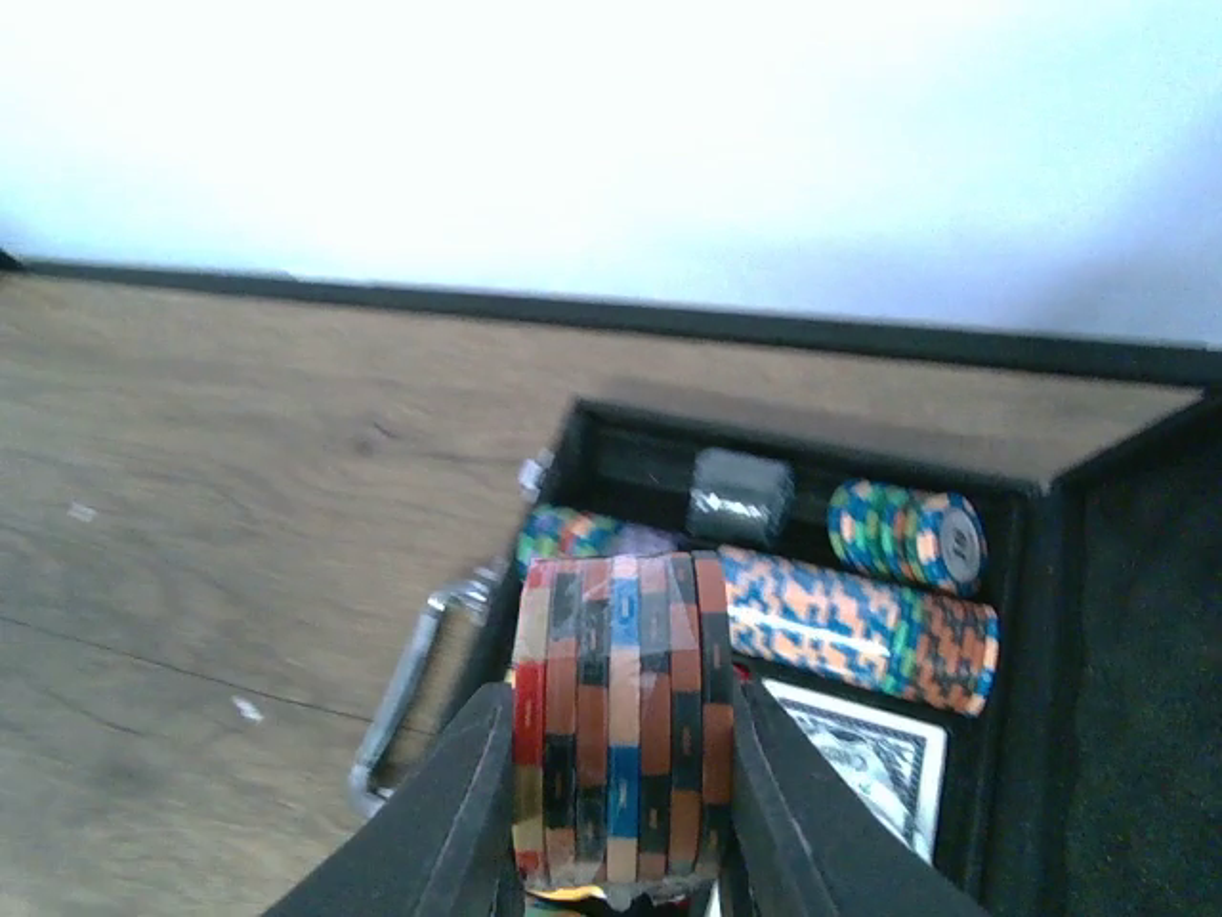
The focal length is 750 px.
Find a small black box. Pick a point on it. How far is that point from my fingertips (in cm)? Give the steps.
Where the fingertips would meet: pixel (619, 727), depth ≈ 9.5 cm
Small black box: pixel (741, 493), depth ≈ 30.7 cm
Forward = object depth − fingertip depth = 30.7 − 9.5 = 21.2 cm
Right of the fingertips ≈ 5.4 cm
Down from the fingertips ≈ -2.0 cm
Total distance = √(forward² + right² + down²) = √(21.2² + 5.4² + (-2.0)²) = 22.0 cm
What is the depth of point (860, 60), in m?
0.273
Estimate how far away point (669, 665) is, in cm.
8.1
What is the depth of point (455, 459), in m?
0.396
